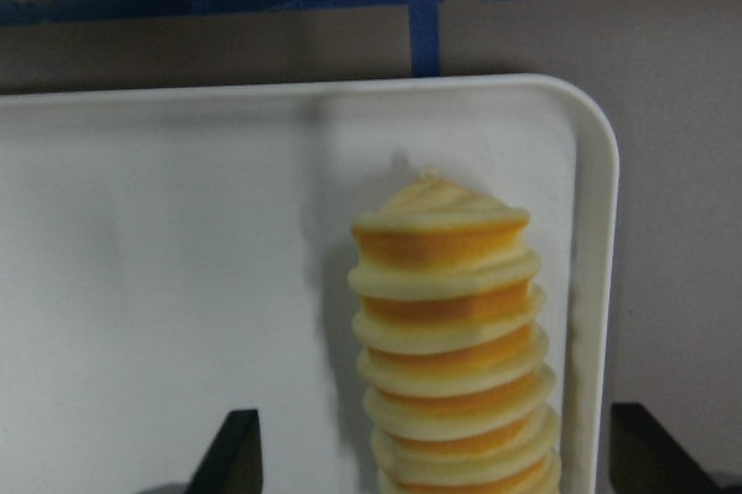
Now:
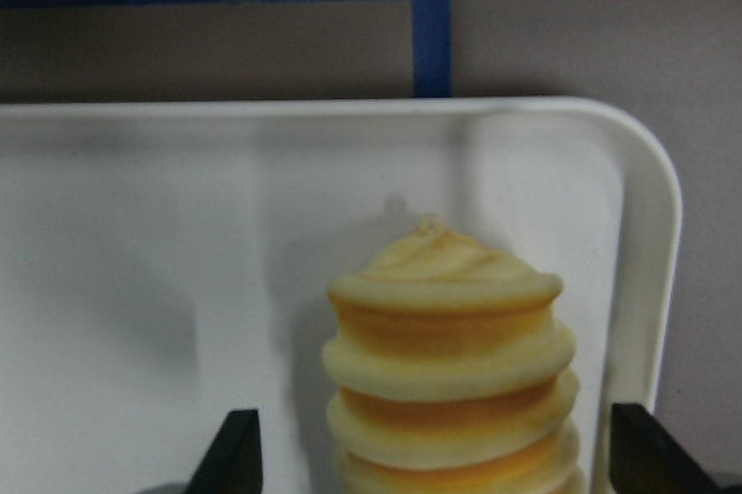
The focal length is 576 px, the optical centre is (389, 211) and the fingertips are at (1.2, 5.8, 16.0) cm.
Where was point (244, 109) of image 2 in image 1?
[286, 89]
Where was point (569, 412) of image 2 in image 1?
[538, 315]
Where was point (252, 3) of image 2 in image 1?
[288, 10]
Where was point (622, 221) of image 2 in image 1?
[576, 172]
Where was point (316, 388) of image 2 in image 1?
[341, 314]
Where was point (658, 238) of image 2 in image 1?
[603, 183]
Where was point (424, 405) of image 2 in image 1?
[428, 303]
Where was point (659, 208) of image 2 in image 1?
[602, 161]
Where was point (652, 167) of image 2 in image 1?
[595, 128]
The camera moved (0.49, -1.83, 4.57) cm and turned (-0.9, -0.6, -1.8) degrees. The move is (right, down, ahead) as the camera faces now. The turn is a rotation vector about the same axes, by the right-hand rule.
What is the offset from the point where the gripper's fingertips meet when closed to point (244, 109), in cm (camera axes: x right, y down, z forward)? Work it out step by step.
In image 1: (286, 89)
Lens distortion: small
Without the rotation = (286, 89) rotated by (0.9, 0.6, 1.8) degrees = (296, 77)
Disparity in x = 296 − 244 = 52 px
Pixels from centre = 296 − 389 = -93 px
Depth = (focal length × move right − pixels from centre × move ahead) ÷ disparity = (576 × 0.49 − (-93) × 4.57) ÷ 52 = (282.24 − (-425.01)) ÷ 52 = 707.25 ÷ 52 = 13.6 cm
Right of the camera = (x − centre x) × depth ÷ focal length = (244 − 389) × 13.6 ÷ 576 = -3.4 cm
Down from the camera = (y − centre y) × depth ÷ focal length = (109 − 211) × 13.6 ÷ 576 = -2.4 cm
From the fingertips = (right, down, depth) − fingertips = (-3.4, -2.4, 13.6) − (1.2, 5.8, 16.0) = (-4.6, -8.2, -2.4) cm
If I closed now, would that point be between the fingertips? no
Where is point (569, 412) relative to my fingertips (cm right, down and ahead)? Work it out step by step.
In image 1: (538, 315)
Lens distortion: small
Without the rotation = (538, 315) rotated by (0.9, 0.6, 1.8) degrees = (541, 311)
Disparity in y = 311 − 412 = -101 px
Pixels from centre = 311 − 211 = 100 px
Depth = (focal length × move down − pixels from centre × move ahead) ÷ disparity = (576 × (-1.83) − 100 × 4.57) ÷ (-101) = (-1054.08 − 457) ÷ (-101) = -1511.08 ÷ (-101) = 15.0 cm
Right of the camera = (x − centre x) × depth ÷ focal length = (569 − 389) × 15.0 ÷ 576 = 4.7 cm
Down from the camera = (y − centre y) × depth ÷ focal length = (412 − 211) × 15.0 ÷ 576 = 5.2 cm
From the fingertips = (right, down, depth) − fingertips = (4.7, 5.2, 15.0) − (1.2, 5.8, 16.0) = (3.5, -0.6, -1.0) cm
If I closed now, would that point be between the fingertips? maybe
